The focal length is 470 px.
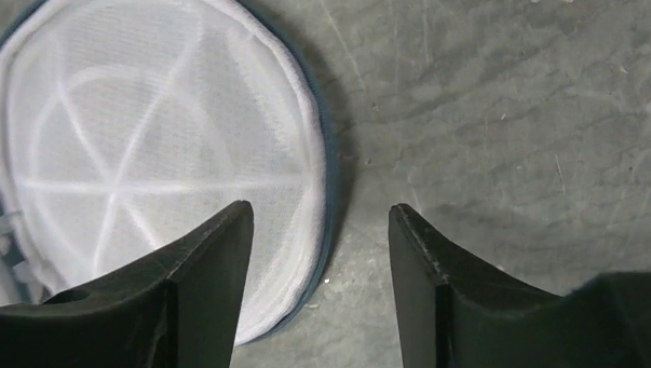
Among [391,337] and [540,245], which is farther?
[391,337]

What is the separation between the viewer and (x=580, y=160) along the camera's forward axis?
13.8 centimetres

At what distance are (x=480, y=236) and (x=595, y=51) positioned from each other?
0.067 metres

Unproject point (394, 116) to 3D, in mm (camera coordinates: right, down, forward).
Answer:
(23, -23, 156)

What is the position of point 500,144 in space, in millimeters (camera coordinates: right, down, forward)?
(55, -13, 145)

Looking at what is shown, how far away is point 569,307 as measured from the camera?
0.128 feet

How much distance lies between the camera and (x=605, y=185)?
13.7cm

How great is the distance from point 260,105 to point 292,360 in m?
0.107

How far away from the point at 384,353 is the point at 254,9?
13.7 cm

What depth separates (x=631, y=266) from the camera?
14.0 centimetres

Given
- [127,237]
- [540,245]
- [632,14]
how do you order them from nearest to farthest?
1. [632,14]
2. [540,245]
3. [127,237]

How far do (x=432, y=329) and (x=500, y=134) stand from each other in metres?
0.084

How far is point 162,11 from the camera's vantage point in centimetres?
17.1

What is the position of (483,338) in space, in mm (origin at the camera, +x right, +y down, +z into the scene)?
(18, 17, 53)

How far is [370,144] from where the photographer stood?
161mm

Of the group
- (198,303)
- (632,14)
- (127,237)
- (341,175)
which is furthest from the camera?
(127,237)

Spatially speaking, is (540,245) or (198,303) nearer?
(198,303)

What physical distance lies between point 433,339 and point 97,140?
0.513 ft

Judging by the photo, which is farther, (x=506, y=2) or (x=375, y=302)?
(x=375, y=302)

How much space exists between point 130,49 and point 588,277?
180 millimetres

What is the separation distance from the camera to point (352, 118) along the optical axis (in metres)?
0.161

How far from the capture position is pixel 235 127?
0.566 ft

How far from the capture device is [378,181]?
6.46 inches
